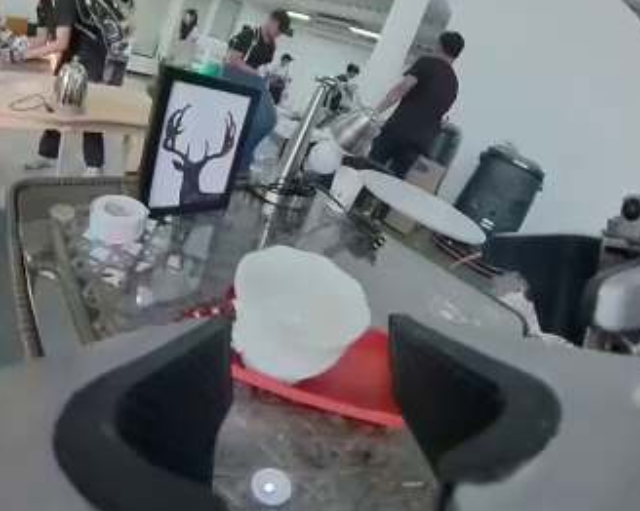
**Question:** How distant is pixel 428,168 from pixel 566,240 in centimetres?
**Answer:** 237.7 centimeters

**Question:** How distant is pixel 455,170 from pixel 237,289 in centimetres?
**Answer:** 308.6 centimeters

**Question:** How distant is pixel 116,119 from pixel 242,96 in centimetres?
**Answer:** 115.0 centimeters

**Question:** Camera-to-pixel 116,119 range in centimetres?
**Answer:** 106.7 centimeters

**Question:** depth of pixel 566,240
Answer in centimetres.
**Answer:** 20.4 centimeters

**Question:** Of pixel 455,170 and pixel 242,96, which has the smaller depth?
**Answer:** pixel 242,96

